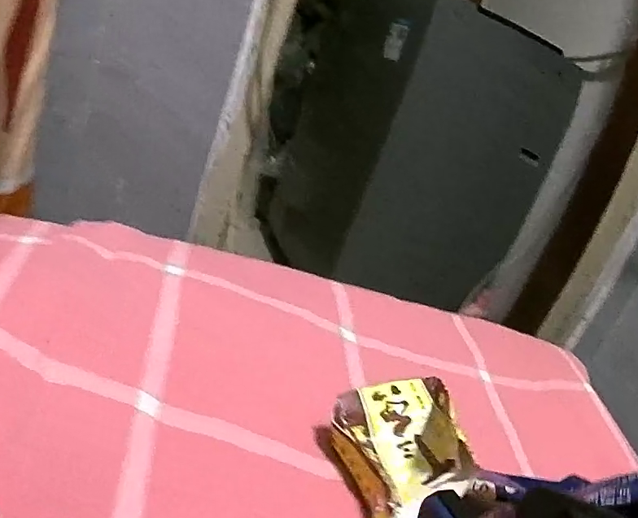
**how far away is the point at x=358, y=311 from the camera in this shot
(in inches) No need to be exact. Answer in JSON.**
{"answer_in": 13}

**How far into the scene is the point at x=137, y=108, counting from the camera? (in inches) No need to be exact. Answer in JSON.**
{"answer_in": 21}

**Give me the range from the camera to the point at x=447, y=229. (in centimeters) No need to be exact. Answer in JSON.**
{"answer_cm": 118}

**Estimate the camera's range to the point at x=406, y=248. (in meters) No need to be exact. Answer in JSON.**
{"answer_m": 1.18}

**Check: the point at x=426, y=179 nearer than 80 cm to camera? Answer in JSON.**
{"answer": false}

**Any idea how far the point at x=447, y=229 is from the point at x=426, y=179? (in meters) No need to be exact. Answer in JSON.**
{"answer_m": 0.15}

